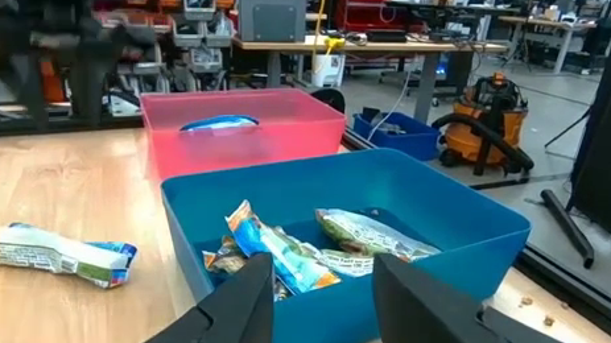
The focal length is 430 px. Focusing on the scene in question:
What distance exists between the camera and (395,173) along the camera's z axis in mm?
446

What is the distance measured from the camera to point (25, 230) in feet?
1.110

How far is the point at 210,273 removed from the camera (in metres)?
0.321

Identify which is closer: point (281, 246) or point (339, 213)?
point (281, 246)

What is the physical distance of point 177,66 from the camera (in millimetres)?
1943

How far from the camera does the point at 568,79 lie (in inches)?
168.70

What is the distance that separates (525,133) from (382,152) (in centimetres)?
291.5

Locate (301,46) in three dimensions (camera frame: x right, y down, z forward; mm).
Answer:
(-23, -571, 2008)

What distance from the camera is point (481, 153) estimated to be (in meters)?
2.344

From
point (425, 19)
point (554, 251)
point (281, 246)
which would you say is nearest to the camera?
point (281, 246)

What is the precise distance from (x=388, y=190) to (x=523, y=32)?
458.3 cm

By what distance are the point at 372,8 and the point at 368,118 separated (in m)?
1.222

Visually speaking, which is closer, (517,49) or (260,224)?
(260,224)

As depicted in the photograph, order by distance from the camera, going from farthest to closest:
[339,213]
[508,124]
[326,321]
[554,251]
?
1. [508,124]
2. [554,251]
3. [339,213]
4. [326,321]

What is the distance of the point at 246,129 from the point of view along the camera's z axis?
1.654 ft

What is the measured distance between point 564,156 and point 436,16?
1.224m

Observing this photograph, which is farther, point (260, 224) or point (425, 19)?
point (425, 19)

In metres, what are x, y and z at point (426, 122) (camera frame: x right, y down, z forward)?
(0.789, -0.320, 2.874)

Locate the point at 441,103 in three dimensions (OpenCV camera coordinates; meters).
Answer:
(1.012, -0.504, 3.299)

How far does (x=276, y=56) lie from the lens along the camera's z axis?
2.107 meters

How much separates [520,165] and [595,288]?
2.245 meters

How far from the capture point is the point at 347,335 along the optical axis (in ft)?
0.882

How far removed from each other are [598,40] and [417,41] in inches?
111.56
